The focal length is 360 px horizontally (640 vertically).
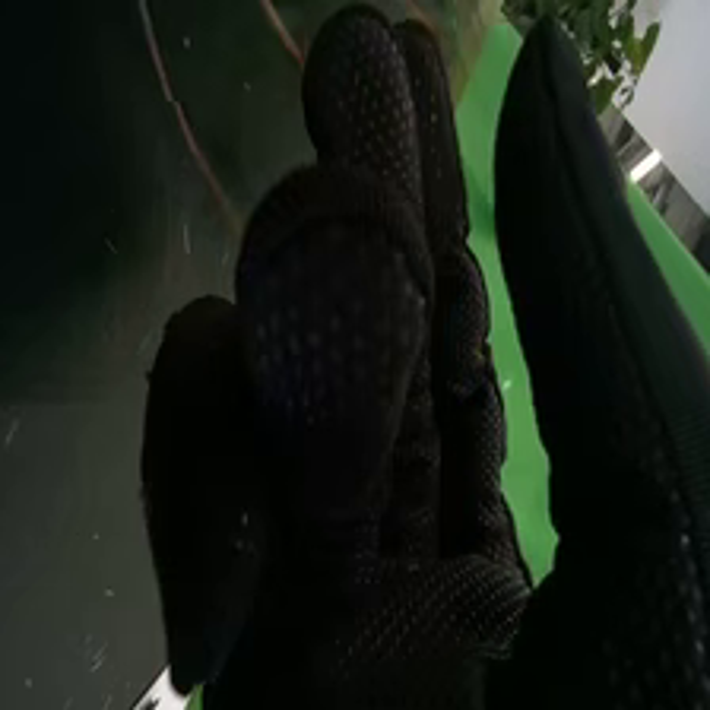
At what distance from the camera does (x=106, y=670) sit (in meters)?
0.179

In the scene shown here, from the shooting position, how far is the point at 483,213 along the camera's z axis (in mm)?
1244

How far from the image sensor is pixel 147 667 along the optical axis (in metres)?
0.218

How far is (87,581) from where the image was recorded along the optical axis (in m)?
0.141

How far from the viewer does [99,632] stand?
161 mm

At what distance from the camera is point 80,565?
13.5cm
